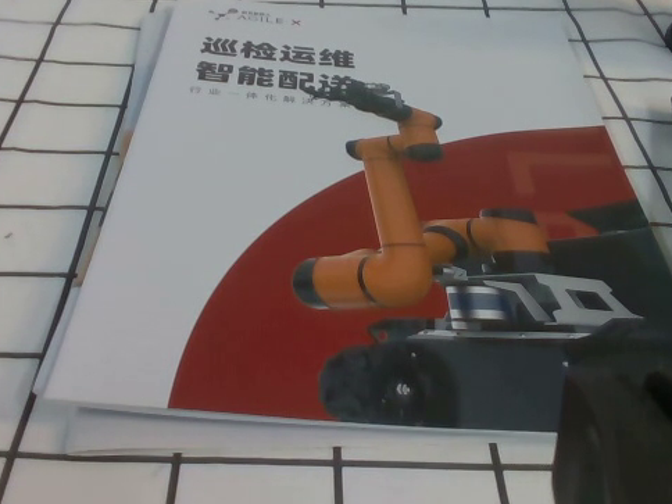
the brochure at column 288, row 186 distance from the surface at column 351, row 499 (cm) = 14
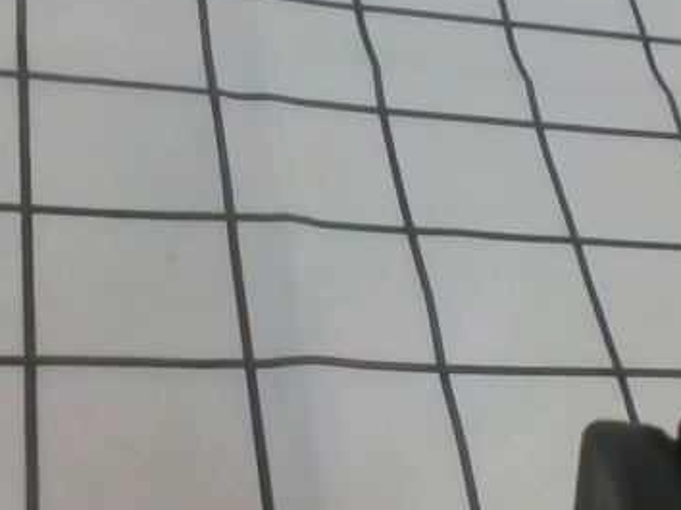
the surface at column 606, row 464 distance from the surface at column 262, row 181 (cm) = 19
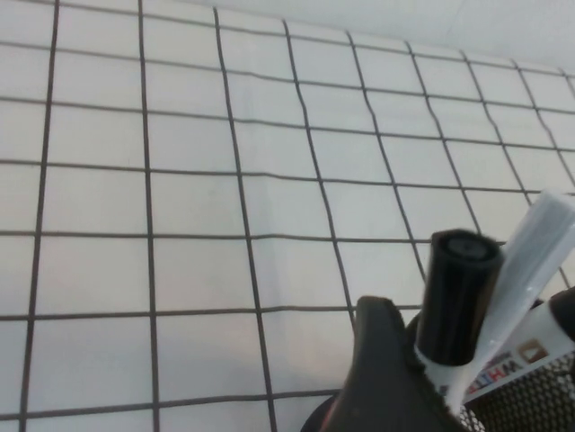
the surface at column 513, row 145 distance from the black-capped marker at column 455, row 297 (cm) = 29
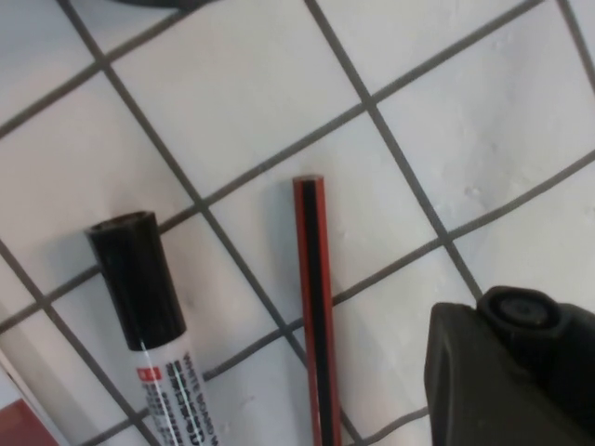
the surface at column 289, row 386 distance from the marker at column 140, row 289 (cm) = 5
